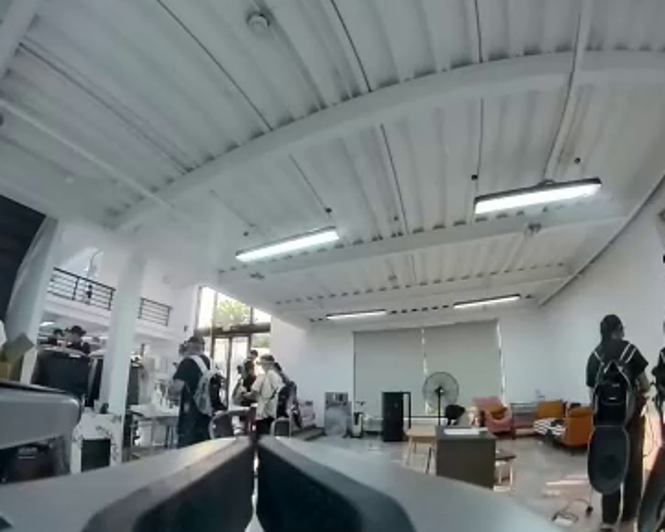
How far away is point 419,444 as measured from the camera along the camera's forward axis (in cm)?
461.8

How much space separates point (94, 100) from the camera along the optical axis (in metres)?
1.335

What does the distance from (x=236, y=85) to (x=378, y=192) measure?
1.604m

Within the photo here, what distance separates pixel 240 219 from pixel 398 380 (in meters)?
4.557

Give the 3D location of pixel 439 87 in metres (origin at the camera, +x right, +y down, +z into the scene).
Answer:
(0.696, -1.086, 1.621)

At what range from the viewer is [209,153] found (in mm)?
2055

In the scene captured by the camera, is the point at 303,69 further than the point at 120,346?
No

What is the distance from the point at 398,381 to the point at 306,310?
2.493m

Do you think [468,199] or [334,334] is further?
[334,334]

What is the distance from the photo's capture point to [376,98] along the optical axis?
1744 mm

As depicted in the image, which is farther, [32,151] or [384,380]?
[384,380]

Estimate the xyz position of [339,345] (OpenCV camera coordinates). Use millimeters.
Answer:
(189, 1634, 5718)

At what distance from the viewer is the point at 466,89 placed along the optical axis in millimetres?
1571

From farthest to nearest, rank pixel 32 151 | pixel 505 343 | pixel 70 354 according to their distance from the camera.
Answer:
pixel 505 343
pixel 70 354
pixel 32 151

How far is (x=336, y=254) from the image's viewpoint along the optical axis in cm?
363.3

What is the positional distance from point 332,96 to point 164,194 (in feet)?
5.410

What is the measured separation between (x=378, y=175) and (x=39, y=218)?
146.56 inches

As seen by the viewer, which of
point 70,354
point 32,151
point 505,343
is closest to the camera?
point 32,151

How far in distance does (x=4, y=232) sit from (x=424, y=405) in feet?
24.359

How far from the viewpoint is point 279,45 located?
1.404 meters

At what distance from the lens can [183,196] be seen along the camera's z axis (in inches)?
85.06

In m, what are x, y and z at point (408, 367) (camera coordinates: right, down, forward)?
(1.611, 2.027, 5.611)

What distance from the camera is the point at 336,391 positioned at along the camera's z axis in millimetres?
5413
